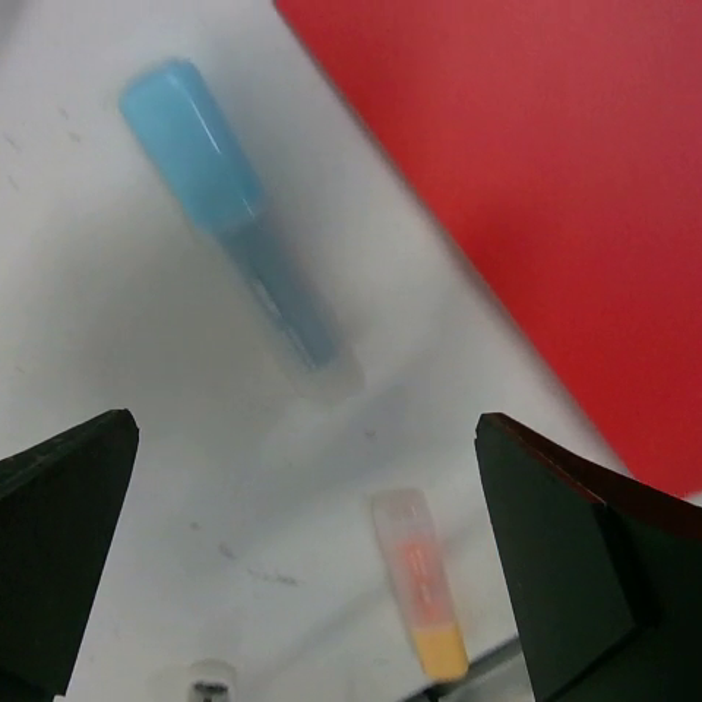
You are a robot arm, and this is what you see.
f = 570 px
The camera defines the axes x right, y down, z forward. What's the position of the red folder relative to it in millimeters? (77, -61, 161)
